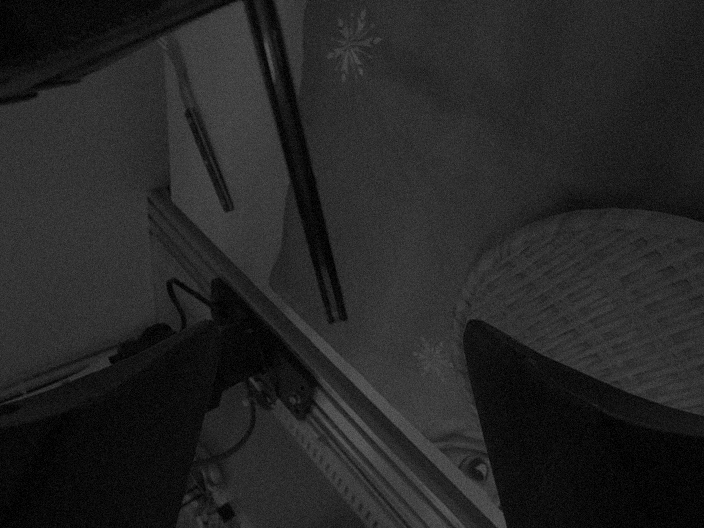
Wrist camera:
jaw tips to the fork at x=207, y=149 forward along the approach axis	30.8 cm.
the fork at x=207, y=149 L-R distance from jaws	Left by 14.8 cm.
